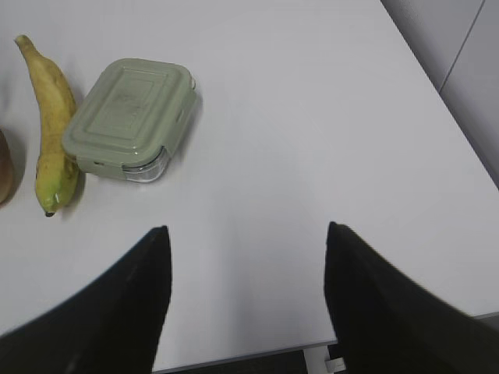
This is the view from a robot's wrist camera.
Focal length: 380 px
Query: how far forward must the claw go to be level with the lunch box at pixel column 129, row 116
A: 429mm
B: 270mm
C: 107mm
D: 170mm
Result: B
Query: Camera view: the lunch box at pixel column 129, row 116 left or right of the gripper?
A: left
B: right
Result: A
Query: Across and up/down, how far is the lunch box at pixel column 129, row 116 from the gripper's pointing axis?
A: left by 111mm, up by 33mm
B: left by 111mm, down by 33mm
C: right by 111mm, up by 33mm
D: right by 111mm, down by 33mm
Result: B
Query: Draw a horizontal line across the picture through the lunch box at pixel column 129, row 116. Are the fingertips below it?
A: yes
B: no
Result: A
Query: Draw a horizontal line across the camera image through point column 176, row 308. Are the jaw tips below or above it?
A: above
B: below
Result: A
